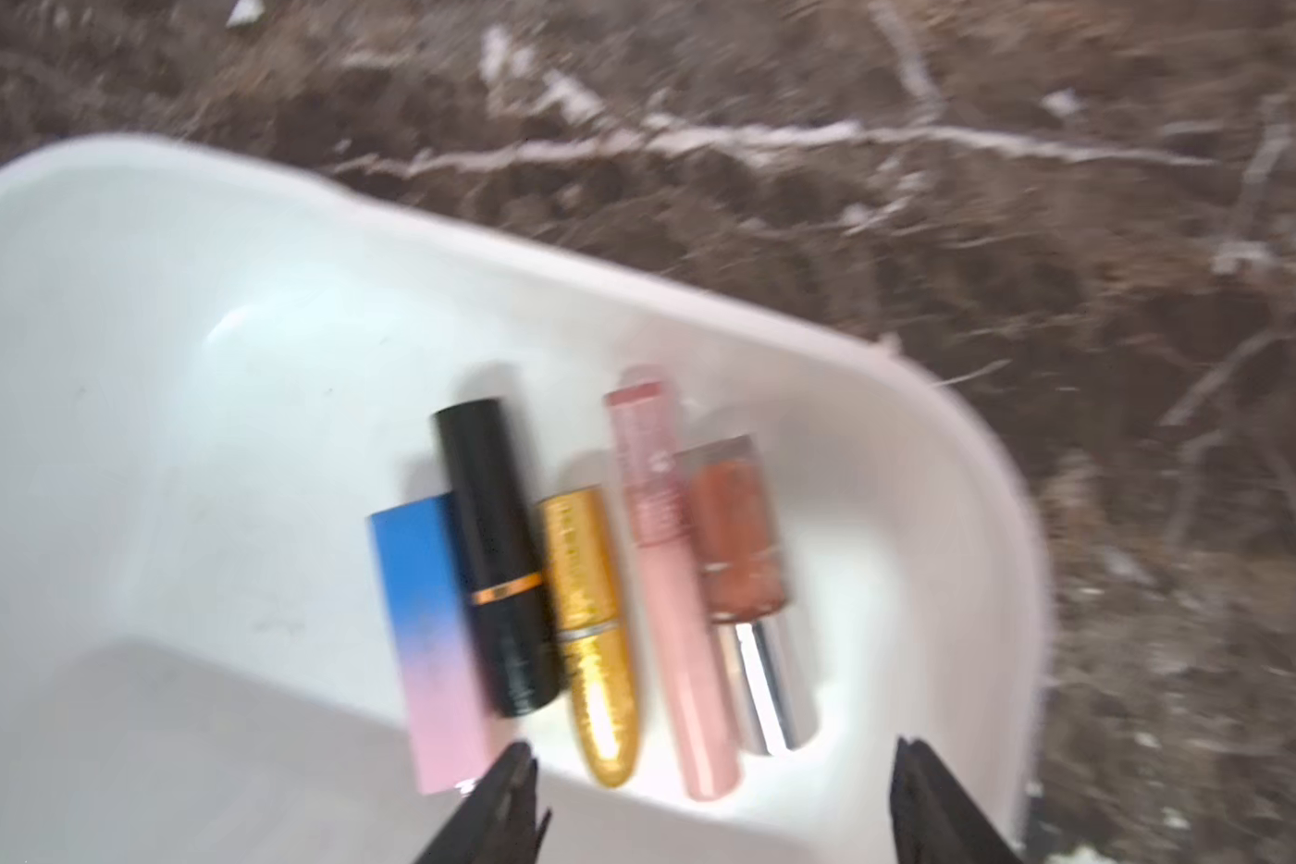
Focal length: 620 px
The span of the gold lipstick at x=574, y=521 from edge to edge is 2 centimeters.
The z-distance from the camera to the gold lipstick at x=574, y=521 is 17 centimeters.
